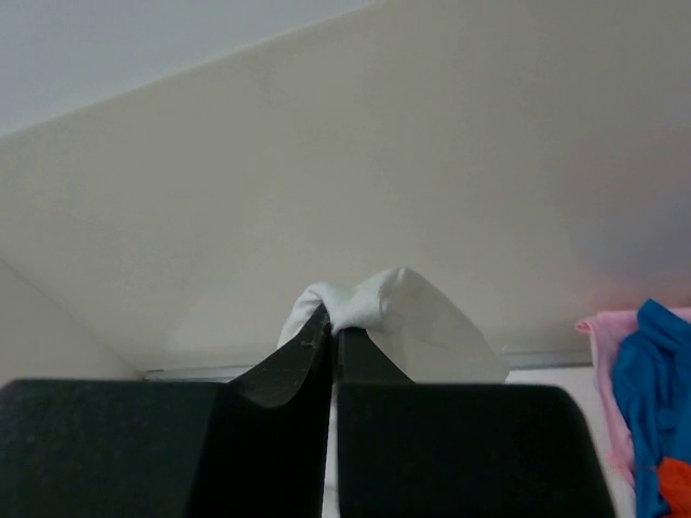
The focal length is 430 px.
I'm trying to figure out if point x=487, y=236 or the white cloth at x=400, y=313 is closer to the camera. Which? Use a full sentence.
Between point x=487, y=236 and the white cloth at x=400, y=313, the one closer to the camera is the white cloth at x=400, y=313.
For this image, determine the depth of point x=179, y=230. [inches] Use a full sentence.
From the viewpoint of this photo, point x=179, y=230 is 23.5 inches away.
What depth would a depth sensor at the camera report for point x=600, y=112 (inches)? Use a full sentence.
From the lens, point x=600, y=112 is about 15.5 inches away.
